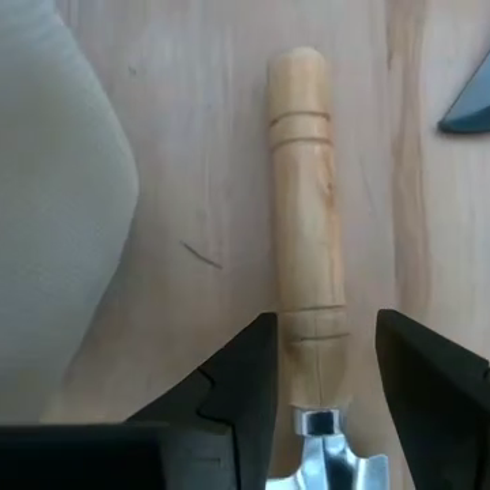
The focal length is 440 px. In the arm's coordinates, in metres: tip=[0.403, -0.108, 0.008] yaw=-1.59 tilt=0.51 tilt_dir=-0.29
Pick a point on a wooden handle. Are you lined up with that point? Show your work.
Wooden handle: pixel (313, 325)
Where the gripper would land: (323, 327)
Error right in the picture ~ -0.003 m
Error up in the picture ~ 0.001 m
Picture right, in the arm's axes = (cos(yaw), sin(yaw)) = (cos(-1.59), sin(-1.59)) = (-0.019, -1.000)
Picture up, in the arm's axes = (-sin(yaw), cos(yaw)) = (1.000, -0.019)
Move = error right * picture right + error up * picture up = -0.003 * (-0.019, -1.000) + 0.001 * (1.000, -0.019) = (0.001, 0.003) m
Goal = tip + move = (0.403, -0.108) + (0.001, 0.003) = (0.404, -0.105) m
Length of the move = sqrt(0.001**2 + 0.003**2) = 0.003 m
Lined up (within 0.02 m)? 0.003 < 0.02, so yes
